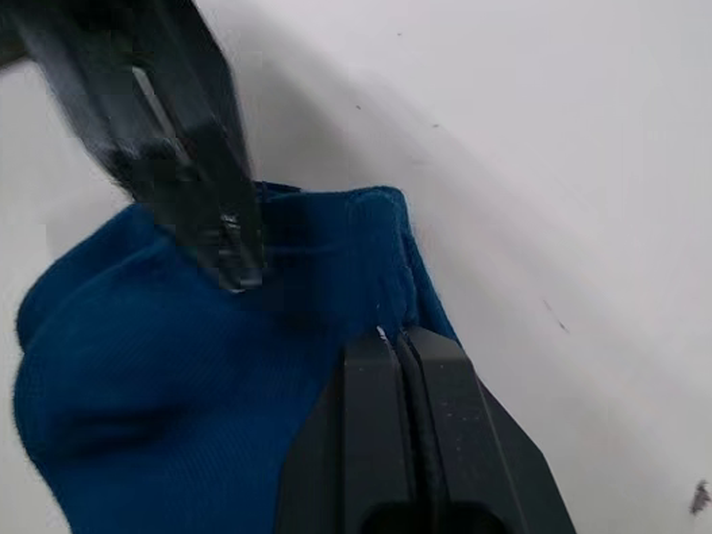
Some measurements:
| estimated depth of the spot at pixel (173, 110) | 10cm |
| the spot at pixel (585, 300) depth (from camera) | 13cm |
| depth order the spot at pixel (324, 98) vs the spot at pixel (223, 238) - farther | The spot at pixel (324, 98) |
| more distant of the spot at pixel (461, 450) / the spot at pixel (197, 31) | The spot at pixel (197, 31) |
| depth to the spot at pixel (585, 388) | 12cm |
